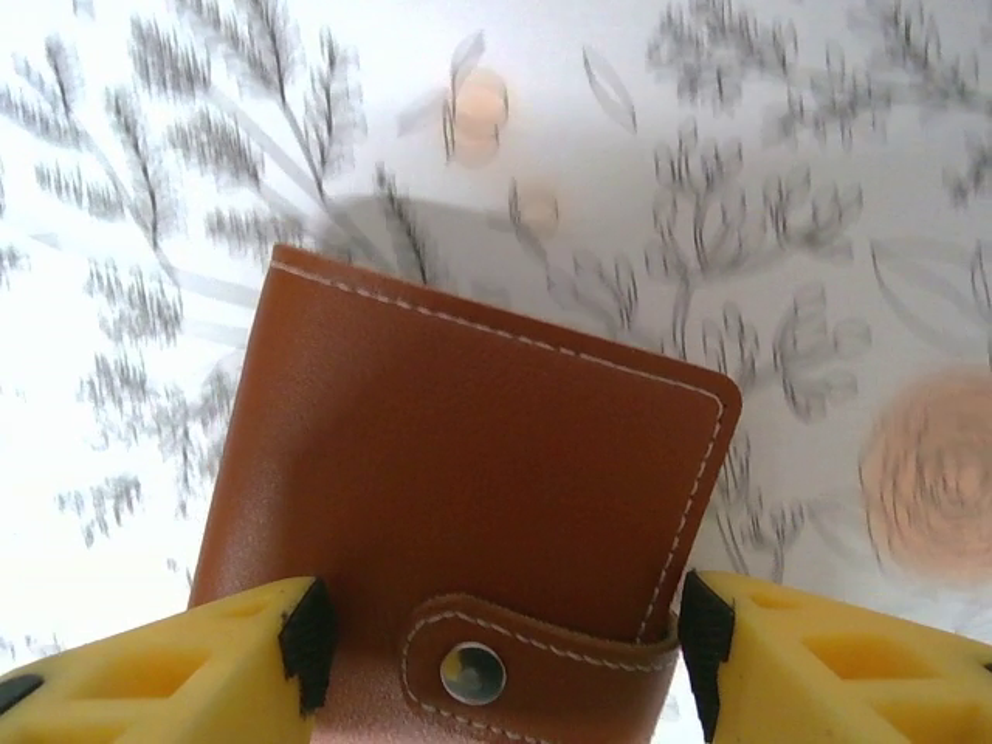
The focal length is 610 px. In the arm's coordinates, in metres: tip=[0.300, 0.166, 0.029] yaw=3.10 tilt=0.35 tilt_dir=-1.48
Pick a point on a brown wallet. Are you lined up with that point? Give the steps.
Brown wallet: pixel (490, 476)
Spot straight below the gripper: (508, 602)
Gap right in the image ≈ -0.002 m
Gap up in the image ≈ 0.021 m
Image right, in the arm's axes = (cos(yaw), sin(yaw)) = (cos(3.10), sin(3.10)) = (-0.999, 0.042)
Image up, in the arm's axes = (-sin(yaw), cos(yaw)) = (-0.042, -0.999)
Move = gap right · image right + gap up · image up = -0.002 · (-0.999, 0.042) + 0.021 · (-0.042, -0.999) = (0.001, -0.021) m
Target = tip + move = (0.300, 0.166) + (0.001, -0.021) = (0.301, 0.145) m
Length of the move = √(0.001² + (-0.021)²) = 0.021 m
Lined up (within 0.02 m)? 0.021 ≥ 0.02, so no
